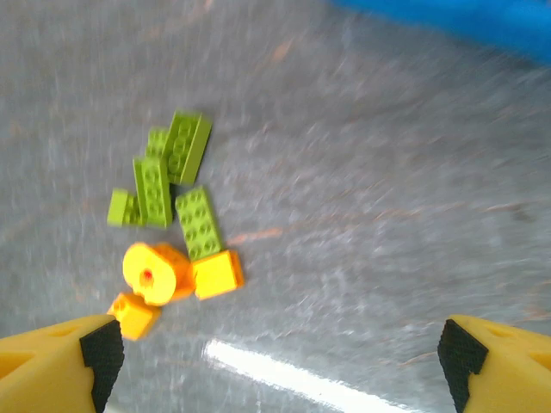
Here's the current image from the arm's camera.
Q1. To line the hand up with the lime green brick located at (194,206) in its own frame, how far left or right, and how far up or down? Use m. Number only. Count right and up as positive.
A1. -0.079, -0.066

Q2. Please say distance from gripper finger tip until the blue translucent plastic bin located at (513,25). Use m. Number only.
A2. 0.229

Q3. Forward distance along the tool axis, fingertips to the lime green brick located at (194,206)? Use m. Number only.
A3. 0.210

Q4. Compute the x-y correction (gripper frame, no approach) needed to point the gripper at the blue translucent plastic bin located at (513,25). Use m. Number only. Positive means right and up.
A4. 0.141, 0.081

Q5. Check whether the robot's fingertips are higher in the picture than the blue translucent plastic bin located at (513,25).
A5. no

